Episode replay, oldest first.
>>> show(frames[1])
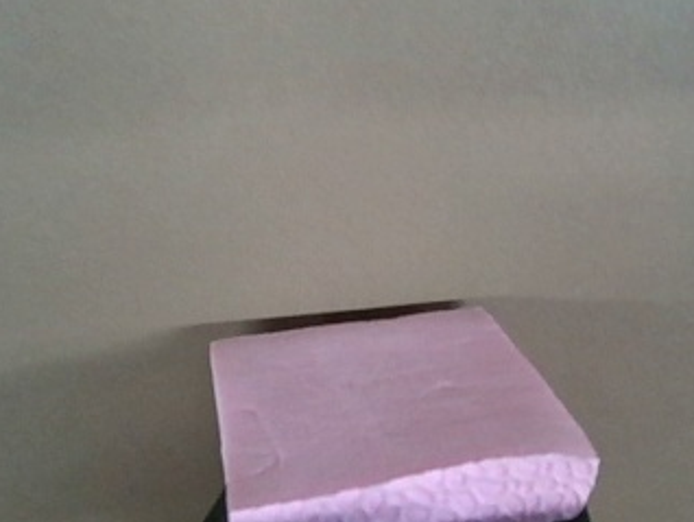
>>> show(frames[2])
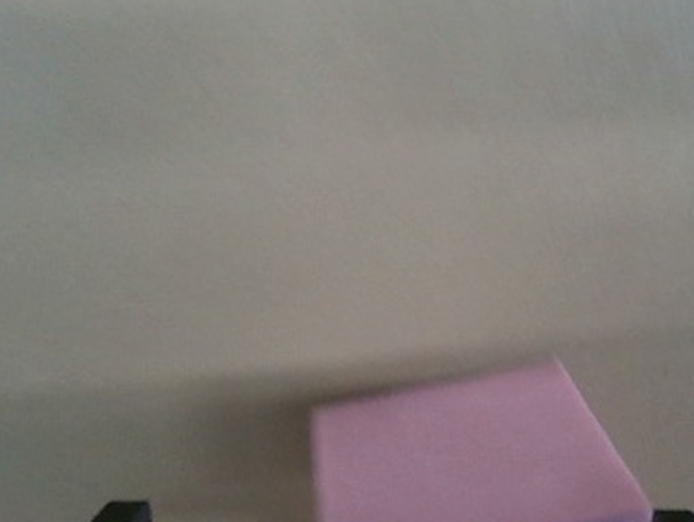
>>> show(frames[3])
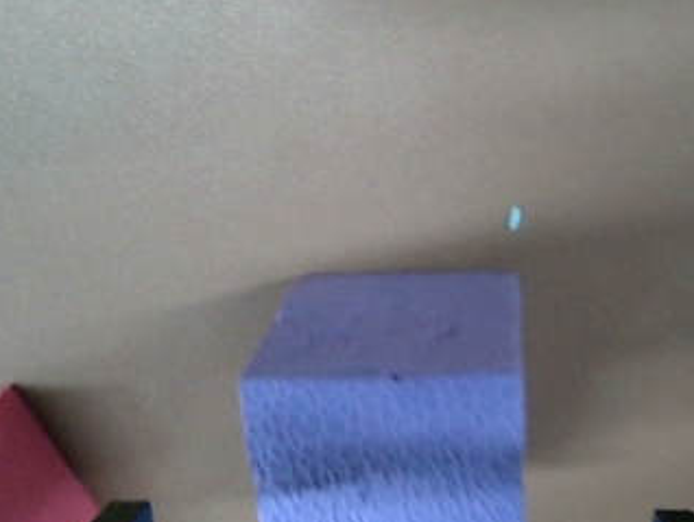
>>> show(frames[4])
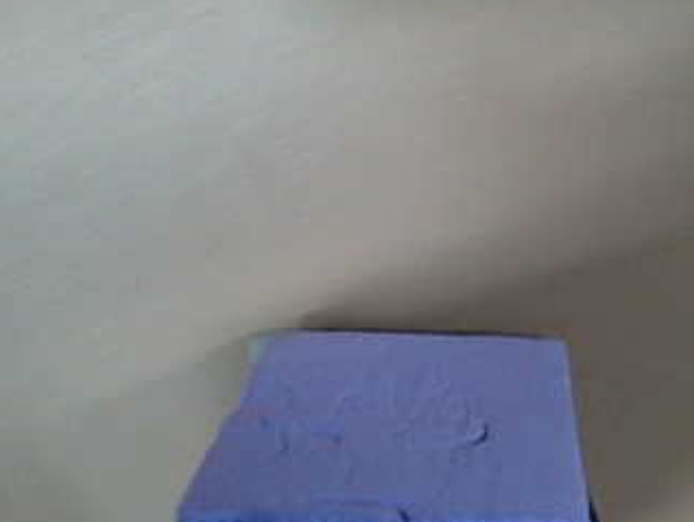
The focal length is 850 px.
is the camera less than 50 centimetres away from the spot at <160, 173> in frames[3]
Yep.
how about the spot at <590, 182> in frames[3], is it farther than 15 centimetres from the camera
Yep.
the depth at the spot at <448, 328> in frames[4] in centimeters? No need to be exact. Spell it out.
Seventeen centimetres.
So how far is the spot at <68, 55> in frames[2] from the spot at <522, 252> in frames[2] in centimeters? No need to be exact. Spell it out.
Ten centimetres.
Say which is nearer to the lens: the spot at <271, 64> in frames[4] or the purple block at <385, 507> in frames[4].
The purple block at <385, 507> in frames[4].
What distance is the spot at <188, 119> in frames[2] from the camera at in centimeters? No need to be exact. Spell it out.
Eighteen centimetres.
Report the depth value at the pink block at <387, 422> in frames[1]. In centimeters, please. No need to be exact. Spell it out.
Fourteen centimetres.
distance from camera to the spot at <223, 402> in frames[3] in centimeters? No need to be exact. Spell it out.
Twenty-five centimetres.
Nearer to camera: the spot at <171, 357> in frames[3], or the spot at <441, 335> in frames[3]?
The spot at <441, 335> in frames[3].
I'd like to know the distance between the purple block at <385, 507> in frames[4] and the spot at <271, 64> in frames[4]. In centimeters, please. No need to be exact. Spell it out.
Nine centimetres.
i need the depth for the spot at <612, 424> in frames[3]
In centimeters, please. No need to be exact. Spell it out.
Twenty-three centimetres.
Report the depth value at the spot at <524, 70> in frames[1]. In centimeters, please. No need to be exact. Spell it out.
Eighteen centimetres.
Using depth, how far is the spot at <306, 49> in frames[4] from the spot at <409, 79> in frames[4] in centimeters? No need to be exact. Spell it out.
Two centimetres.
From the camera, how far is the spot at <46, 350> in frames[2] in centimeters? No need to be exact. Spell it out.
Twenty centimetres.
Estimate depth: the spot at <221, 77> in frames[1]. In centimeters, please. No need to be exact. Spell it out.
Seventeen centimetres.
